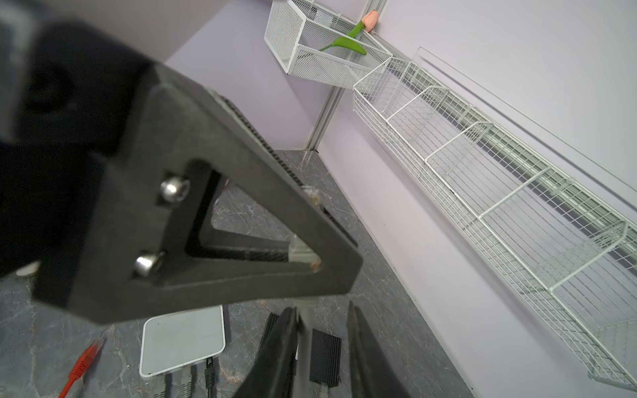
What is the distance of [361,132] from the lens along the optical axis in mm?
699

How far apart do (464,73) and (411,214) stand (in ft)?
1.05

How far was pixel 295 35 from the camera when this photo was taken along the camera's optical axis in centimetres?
41.6

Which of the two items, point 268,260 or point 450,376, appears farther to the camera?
point 450,376

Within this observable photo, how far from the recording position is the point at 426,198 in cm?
56.3

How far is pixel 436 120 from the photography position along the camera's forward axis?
0.51 m

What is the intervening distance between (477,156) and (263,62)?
54.3 cm

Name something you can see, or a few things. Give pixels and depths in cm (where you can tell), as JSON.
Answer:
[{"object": "plug", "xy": [301, 251], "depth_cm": 8.1}, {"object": "grey cable", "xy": [306, 321]}]

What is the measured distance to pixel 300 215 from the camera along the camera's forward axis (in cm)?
7.0

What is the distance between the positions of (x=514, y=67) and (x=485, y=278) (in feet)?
1.28

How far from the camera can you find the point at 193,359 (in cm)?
32.7

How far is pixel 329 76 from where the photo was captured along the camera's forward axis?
51.3 cm

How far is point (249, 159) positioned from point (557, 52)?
54.0 cm

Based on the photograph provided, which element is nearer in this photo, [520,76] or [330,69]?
[520,76]

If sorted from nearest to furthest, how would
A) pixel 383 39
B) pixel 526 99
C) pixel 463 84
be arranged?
pixel 526 99
pixel 463 84
pixel 383 39

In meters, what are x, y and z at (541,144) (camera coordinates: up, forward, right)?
(0.087, 0.373, 0.380)

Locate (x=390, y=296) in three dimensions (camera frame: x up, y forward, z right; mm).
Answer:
(-226, 562, 178)

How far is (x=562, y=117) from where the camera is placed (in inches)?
13.83
